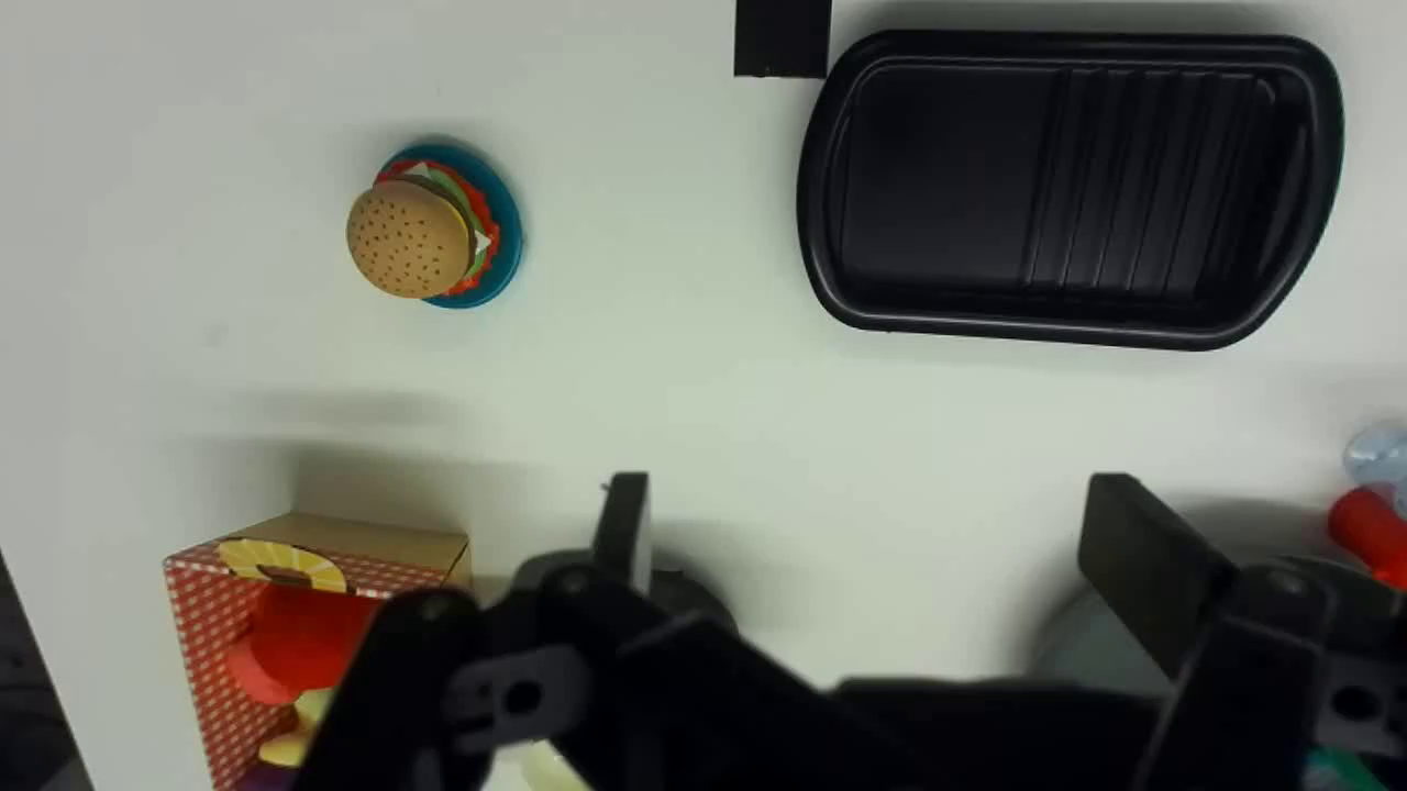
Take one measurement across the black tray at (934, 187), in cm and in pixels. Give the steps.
Actual span ≈ 26.2 cm
Edge pixels: (796, 185), (1336, 195)
Span in pixels = √((1336 − 796)² + (195 − 185)²) = 540 px
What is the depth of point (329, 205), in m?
0.510
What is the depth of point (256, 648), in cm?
51.5
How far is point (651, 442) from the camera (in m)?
0.538
